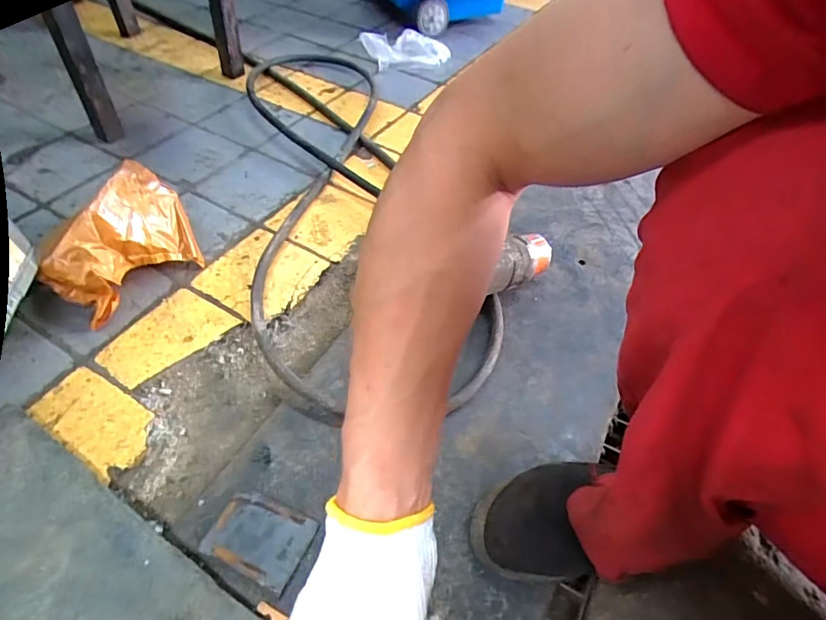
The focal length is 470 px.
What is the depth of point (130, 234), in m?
0.576
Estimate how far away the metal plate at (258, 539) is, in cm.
47.9
